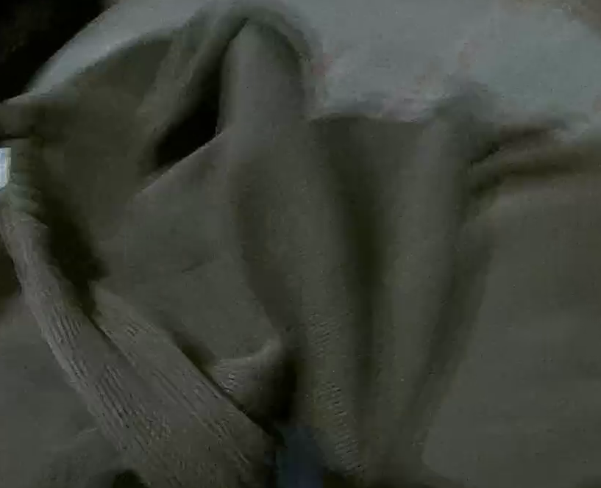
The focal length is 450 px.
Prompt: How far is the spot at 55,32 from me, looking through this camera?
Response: 65 cm

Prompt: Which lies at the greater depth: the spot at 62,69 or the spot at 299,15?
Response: The spot at 62,69

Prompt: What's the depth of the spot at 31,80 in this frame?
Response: 62 cm

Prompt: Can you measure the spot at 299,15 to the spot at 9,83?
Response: 51 cm

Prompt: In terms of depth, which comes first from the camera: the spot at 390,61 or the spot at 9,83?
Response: The spot at 390,61

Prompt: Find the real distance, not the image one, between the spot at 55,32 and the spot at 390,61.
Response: 58 cm

